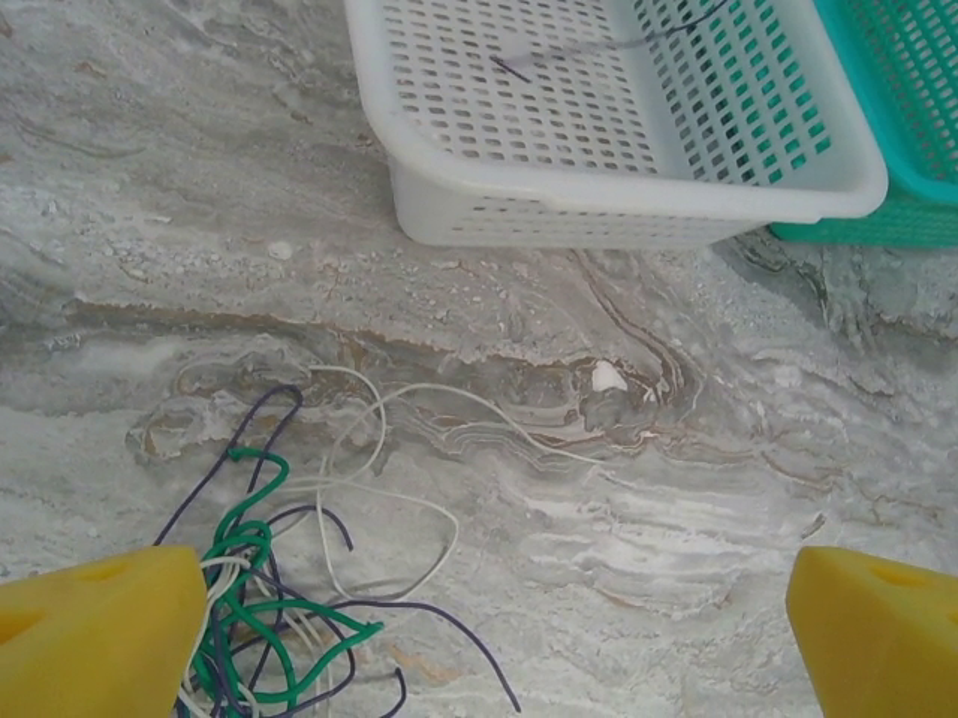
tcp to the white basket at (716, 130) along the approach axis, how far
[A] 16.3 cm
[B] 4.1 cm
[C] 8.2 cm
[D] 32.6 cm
[D] 32.6 cm
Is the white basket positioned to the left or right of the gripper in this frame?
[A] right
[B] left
[A] right
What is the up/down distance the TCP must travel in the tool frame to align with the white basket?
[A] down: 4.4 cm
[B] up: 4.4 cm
[B] up: 4.4 cm
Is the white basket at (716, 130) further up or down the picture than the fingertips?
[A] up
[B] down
[A] up
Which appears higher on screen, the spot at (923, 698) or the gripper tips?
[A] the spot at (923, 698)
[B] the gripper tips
[B] the gripper tips
